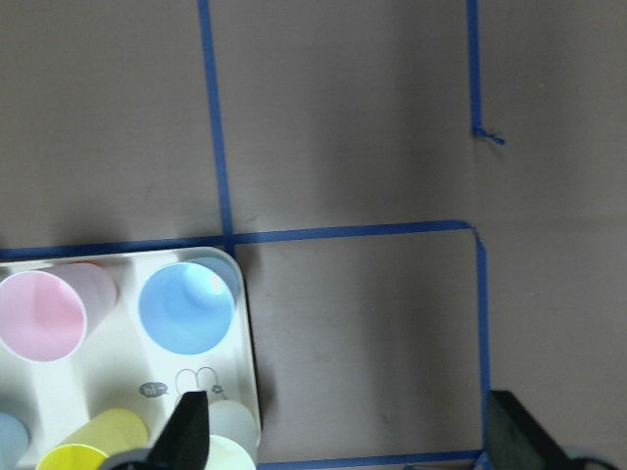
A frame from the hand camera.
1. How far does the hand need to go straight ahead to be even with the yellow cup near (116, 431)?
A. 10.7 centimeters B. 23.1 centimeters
B.
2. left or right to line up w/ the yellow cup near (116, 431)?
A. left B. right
A.
